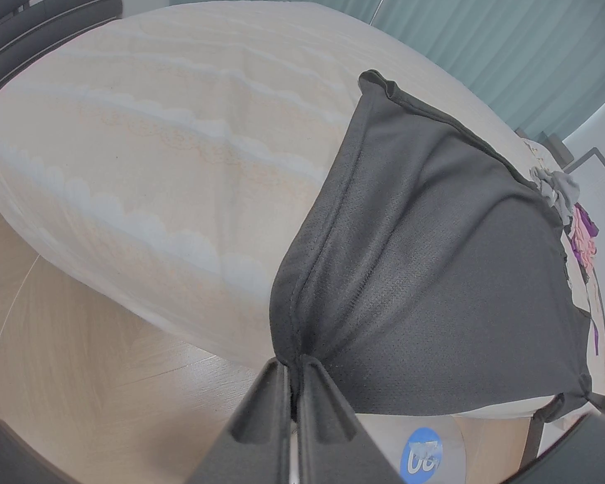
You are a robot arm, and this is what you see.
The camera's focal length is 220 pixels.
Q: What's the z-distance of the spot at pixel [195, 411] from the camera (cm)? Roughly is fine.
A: 36cm
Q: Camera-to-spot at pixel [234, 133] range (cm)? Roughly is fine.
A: 13cm
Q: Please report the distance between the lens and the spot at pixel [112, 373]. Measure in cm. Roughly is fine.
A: 32cm
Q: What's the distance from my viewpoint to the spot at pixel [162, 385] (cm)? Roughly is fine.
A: 36cm
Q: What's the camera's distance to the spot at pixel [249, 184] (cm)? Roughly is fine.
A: 12cm
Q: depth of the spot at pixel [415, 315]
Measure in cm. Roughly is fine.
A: 13cm
